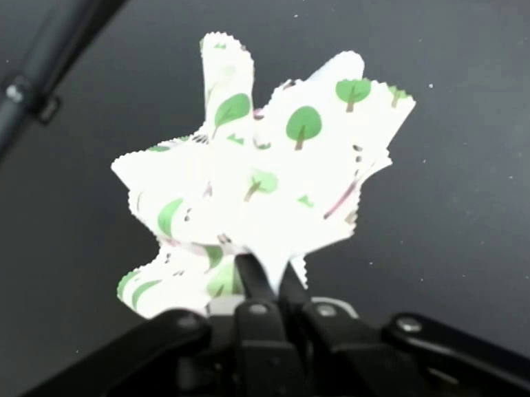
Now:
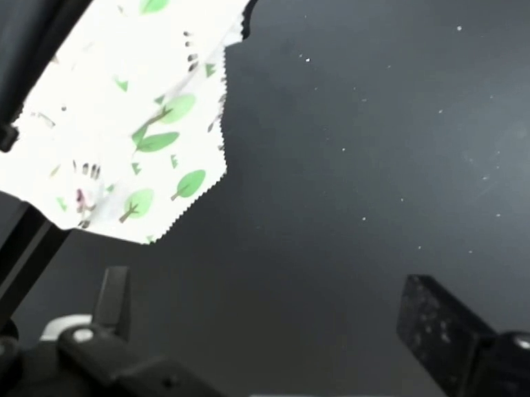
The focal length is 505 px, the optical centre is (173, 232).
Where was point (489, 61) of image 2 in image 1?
[459, 113]
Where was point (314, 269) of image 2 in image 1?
hidden
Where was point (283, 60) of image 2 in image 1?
hidden
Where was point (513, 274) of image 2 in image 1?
[501, 288]
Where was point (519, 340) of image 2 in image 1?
on the gripper
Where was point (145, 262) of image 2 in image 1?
hidden
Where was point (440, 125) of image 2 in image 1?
[425, 173]
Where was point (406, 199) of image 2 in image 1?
[405, 241]
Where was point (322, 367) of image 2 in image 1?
hidden
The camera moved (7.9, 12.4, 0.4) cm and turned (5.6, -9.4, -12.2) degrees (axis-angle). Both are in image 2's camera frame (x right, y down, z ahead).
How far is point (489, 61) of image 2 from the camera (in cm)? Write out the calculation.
Match in image 1: (459, 113)
Lens distortion: small
Without the rotation = (459, 113) rotated by (-5.6, 9.4, 12.2) degrees = (592, 231)
Disparity in y = 231 - 61 = 170 px
Pixels from centre = 231 - 232 = -1 px
Depth = (focal length * move down - pixels from centre * move ahead) / disparity = (505 * 12.4 - (-1) * 0.4) / 170 = (6262 - (-0.4)) / 170 = 6262.4 / 170 = 36.8 cm
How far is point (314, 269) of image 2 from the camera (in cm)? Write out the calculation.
Match in image 1: hidden, so can't triangulate
Depth by eye: about 41.8 cm
